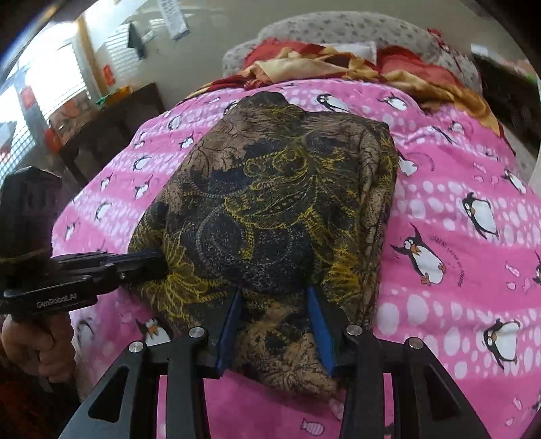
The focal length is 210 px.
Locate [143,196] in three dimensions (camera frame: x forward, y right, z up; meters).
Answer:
(0.277, -0.199, 0.067)

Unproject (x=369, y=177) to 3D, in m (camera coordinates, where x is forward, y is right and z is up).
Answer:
(0.149, 0.078, 0.050)

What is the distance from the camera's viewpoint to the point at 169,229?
0.523ft

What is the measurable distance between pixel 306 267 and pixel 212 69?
64.77 inches

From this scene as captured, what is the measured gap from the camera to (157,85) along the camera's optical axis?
1295 millimetres

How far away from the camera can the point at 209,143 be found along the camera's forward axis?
0.20m

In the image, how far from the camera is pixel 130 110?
51.44 inches

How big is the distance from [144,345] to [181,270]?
8.3 cm

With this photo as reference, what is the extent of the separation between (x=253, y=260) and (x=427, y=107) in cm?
54.2

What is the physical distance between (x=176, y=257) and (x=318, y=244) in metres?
0.10

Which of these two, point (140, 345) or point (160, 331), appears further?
point (160, 331)

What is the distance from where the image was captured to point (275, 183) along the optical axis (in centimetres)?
14.8

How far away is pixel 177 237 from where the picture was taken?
0.15m

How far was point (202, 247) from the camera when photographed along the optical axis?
13.7cm

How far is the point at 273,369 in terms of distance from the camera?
9.6 centimetres

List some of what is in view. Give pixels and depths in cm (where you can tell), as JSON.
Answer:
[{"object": "grey spotted pillow", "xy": [338, 30]}, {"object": "dark wooden table", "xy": [112, 128], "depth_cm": 132.3}, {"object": "pink penguin blanket", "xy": [456, 220]}]

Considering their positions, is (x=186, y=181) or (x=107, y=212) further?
(x=107, y=212)

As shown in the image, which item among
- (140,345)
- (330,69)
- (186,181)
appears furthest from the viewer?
(330,69)
